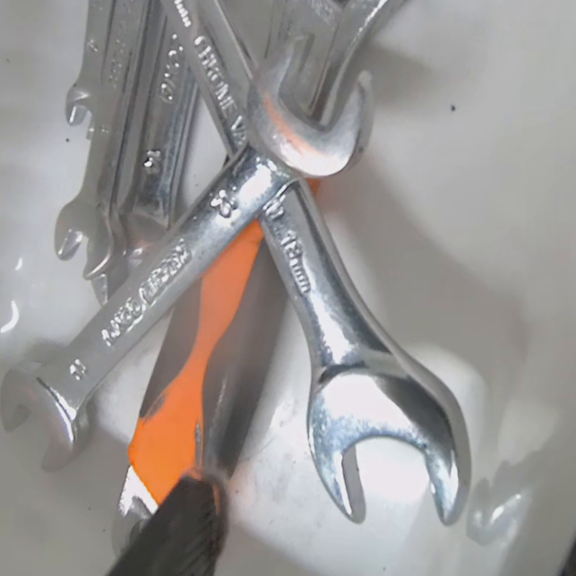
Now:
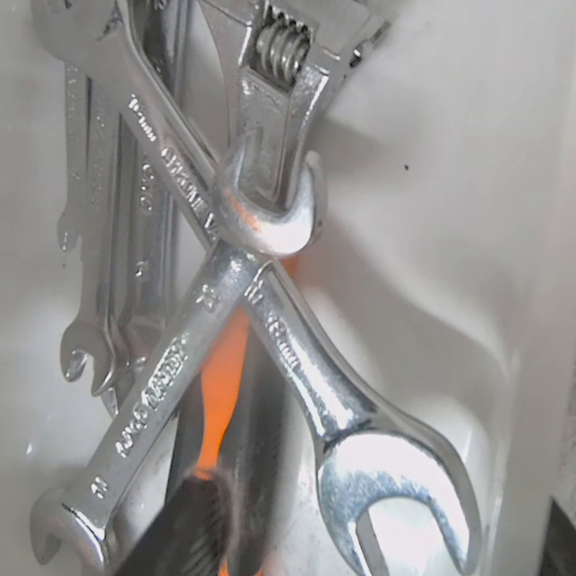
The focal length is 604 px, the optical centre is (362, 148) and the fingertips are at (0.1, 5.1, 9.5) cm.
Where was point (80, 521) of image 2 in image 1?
[53, 398]
